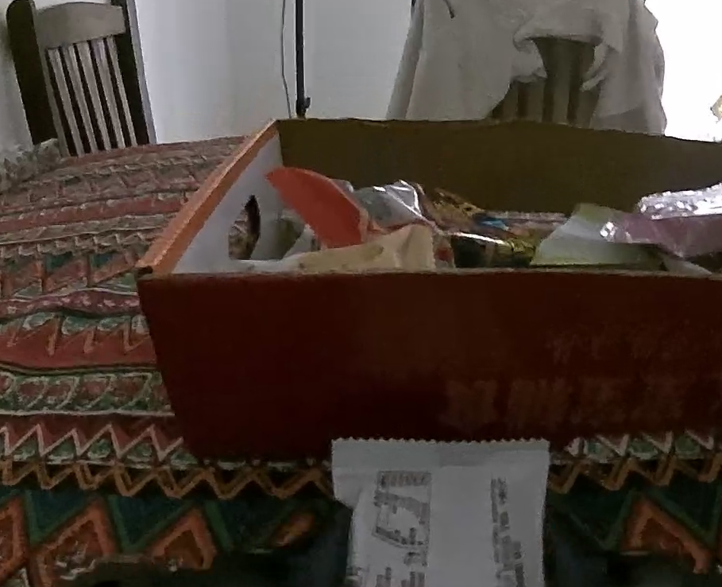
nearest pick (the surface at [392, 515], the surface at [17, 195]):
surface at [392, 515]
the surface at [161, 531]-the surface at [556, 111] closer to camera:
surface at [161, 531]
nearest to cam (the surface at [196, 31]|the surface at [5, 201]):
surface at [5, 201]
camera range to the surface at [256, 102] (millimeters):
1856
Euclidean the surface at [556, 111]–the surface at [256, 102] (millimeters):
1063
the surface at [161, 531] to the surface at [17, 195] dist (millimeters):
514
